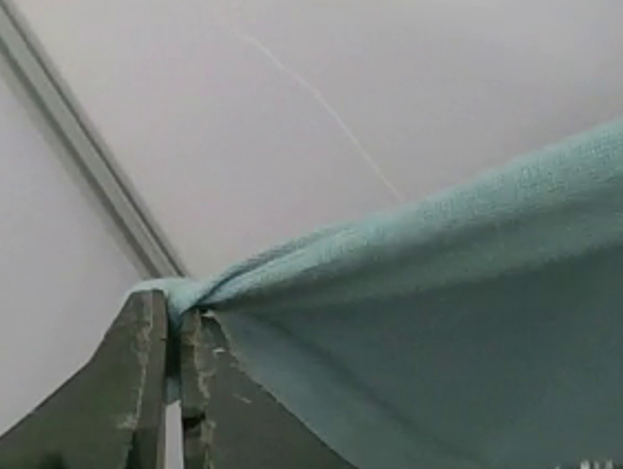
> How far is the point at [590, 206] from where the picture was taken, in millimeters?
The point at [590, 206] sits 226 millimeters from the camera.
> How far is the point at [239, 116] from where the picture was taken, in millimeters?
The point at [239, 116] sits 728 millimeters from the camera.
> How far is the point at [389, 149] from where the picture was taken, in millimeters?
The point at [389, 149] sits 747 millimeters from the camera.
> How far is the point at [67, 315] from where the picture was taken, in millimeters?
The point at [67, 315] sits 642 millimeters from the camera.
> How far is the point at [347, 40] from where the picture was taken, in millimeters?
The point at [347, 40] sits 692 millimeters from the camera.
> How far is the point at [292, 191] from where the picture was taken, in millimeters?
The point at [292, 191] sits 769 millimeters from the camera.
